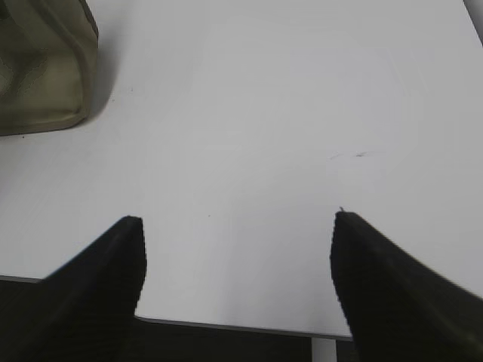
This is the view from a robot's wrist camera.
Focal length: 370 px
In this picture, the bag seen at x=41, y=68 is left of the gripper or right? left
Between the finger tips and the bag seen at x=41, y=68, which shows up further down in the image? the finger tips
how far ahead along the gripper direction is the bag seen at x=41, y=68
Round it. about 0.27 m
